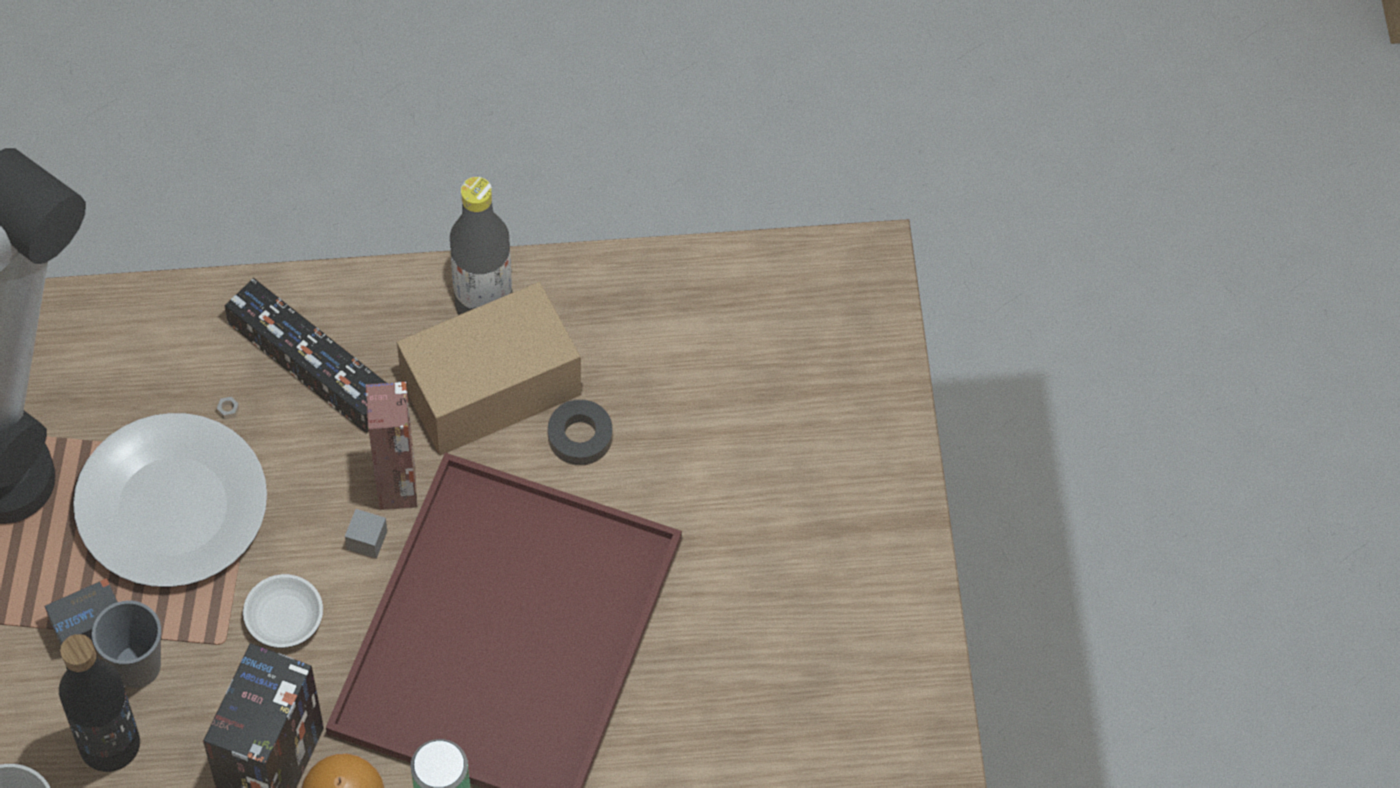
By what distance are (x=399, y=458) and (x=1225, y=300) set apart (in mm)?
1588

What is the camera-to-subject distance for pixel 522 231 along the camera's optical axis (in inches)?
184.68

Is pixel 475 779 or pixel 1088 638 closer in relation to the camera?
pixel 475 779

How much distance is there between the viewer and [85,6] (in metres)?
4.84

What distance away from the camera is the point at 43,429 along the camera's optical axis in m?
3.44

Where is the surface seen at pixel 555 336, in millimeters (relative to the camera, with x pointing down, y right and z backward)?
(-58, -145, -3536)

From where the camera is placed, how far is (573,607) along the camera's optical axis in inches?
137.43

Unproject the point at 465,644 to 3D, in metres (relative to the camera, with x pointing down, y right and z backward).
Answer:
(0.247, -0.231, -3.470)

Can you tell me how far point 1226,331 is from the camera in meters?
4.64

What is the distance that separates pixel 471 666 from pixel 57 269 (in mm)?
1411

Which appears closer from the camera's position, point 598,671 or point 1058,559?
point 598,671

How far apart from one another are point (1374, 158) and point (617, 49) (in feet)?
3.41

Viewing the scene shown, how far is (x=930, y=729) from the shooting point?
344.3 centimetres

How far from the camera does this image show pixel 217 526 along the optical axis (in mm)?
3519

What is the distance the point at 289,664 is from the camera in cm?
328.9

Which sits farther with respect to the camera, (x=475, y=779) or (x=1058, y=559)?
(x=1058, y=559)

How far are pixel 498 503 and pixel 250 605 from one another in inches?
10.59
